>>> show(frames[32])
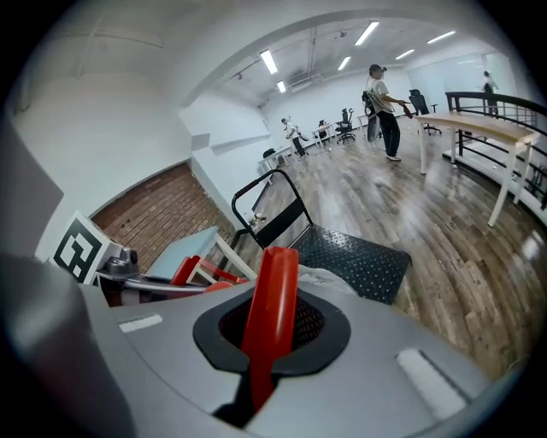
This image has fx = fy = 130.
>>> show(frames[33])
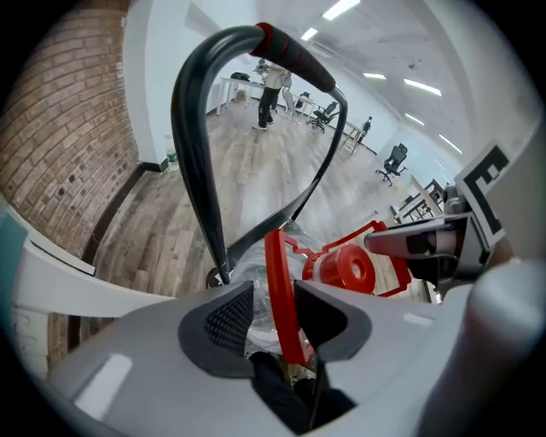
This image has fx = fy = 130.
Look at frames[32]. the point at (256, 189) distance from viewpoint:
3.0 meters.
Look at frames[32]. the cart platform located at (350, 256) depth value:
0.8 meters.
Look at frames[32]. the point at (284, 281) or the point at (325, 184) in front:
The point at (284, 281).
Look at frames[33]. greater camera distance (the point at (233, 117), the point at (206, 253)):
The point at (233, 117).
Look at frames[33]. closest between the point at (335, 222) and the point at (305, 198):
The point at (305, 198).
